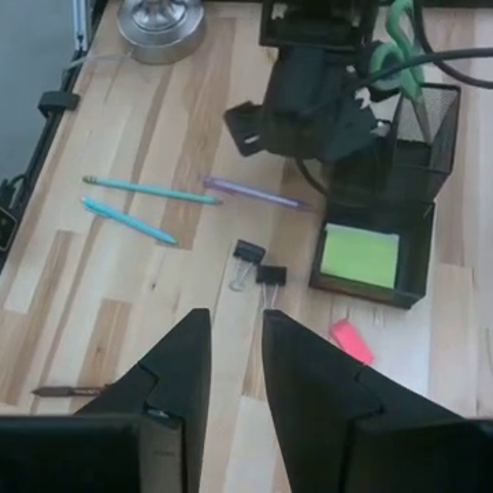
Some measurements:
L/R offset to the green-handled scissors from the tips?
A. left: 6.0 inches B. right: 6.0 inches
Answer:
B. right: 6.0 inches
gripper-frame offset to the eraser near x=344, y=333?
A. right: 5.7 inches, then down: 7.3 inches, then forward: 11.9 inches B. right: 5.7 inches, then up: 7.3 inches, then forward: 11.9 inches C. left: 5.7 inches, then up: 7.3 inches, then forward: 11.9 inches D. left: 5.7 inches, then down: 7.3 inches, then forward: 11.9 inches
Answer:
A. right: 5.7 inches, then down: 7.3 inches, then forward: 11.9 inches
Along the tool's pointing axis, how far past the tip is the green-handled scissors?
A. 5.9 inches B. 23.0 inches C. 11.7 inches
Answer:
C. 11.7 inches
